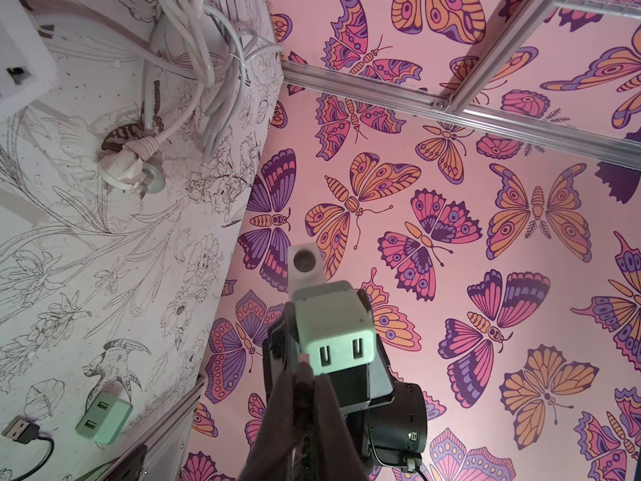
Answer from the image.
distance camera to the spot at [446, 91]: 61.4cm.
nearest pick (the spot at [21, 453], the spot at [374, 308]): The spot at [21, 453].
the spot at [506, 141] distance from viewpoint: 65.3cm.
the spot at [149, 378] depth value: 40.1cm.
